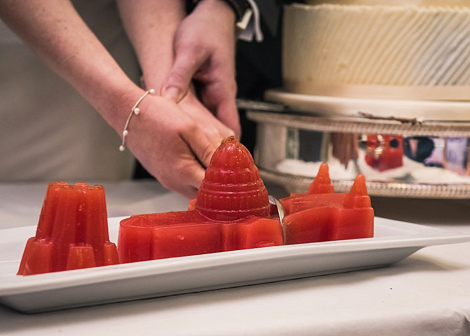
the pearl bracelet max extent:
7.0 centimeters
lens-to-pearl bracelet distance:
87.8 centimeters
